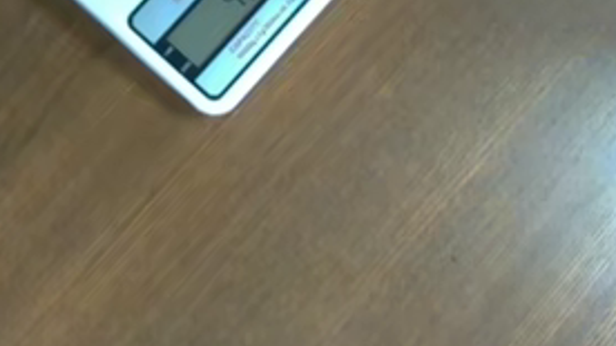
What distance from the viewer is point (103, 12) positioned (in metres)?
0.32

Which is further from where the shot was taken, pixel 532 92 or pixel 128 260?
pixel 532 92

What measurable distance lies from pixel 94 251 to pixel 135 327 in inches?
1.55

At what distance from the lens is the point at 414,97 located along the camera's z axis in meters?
0.35

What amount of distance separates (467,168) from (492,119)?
0.03 m

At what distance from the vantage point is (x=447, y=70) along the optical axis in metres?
0.36

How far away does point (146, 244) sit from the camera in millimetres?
333

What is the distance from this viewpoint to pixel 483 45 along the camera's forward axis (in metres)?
0.36

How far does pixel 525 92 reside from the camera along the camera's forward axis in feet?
1.19

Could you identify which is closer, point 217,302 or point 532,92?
point 217,302

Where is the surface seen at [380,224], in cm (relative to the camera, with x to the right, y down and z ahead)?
(3.3, 2.4, 34.8)

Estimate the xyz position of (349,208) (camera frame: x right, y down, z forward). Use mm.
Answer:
(18, 17, 347)

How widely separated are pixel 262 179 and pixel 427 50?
0.10m

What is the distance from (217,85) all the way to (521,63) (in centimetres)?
14.9

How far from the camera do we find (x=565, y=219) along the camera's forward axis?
0.36 meters

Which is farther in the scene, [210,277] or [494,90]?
[494,90]

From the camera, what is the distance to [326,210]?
1.133 ft

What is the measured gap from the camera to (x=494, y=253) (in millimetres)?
354

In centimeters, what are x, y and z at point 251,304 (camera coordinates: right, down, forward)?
(-2.7, 6.1, 33.7)

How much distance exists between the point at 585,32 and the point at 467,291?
0.14 metres
